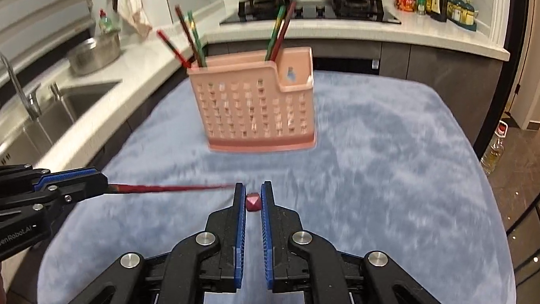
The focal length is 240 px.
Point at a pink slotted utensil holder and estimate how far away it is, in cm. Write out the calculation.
Pixel: (257, 110)
Edges: (198, 106), (313, 97)
Span in the image = √((313 - 198)² + (106 - 97)²) = 115 px
Physical span ≈ 18.0 cm
Depth = focal length · physical span / span in the image = 240 · 18.0 / 115 = 37.6 cm
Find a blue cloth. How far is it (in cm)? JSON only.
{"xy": [390, 181], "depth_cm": 30.2}
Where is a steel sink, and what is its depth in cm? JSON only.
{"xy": [68, 101], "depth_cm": 73.2}
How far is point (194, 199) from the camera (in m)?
0.341
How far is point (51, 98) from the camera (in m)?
0.717
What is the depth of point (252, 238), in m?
0.281
